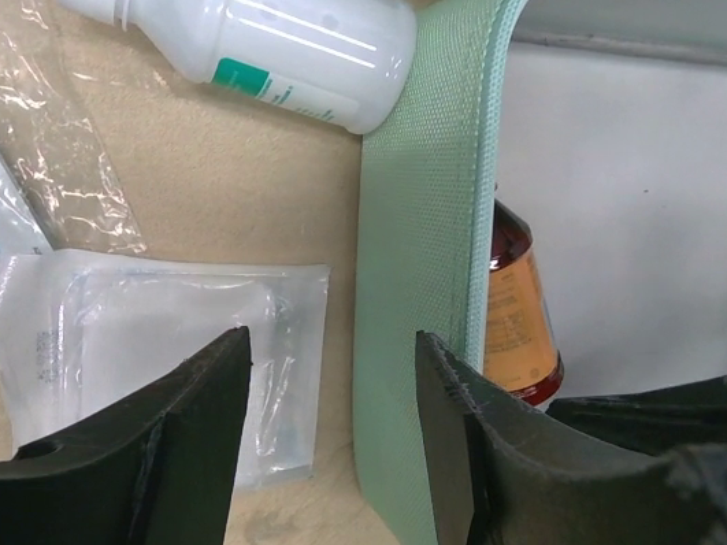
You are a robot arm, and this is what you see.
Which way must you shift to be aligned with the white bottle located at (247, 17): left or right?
Left.
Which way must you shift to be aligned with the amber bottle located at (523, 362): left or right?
Right.
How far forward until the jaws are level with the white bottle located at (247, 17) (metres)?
0.063 m.
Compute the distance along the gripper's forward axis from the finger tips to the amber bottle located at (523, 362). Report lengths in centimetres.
1.7 cm.
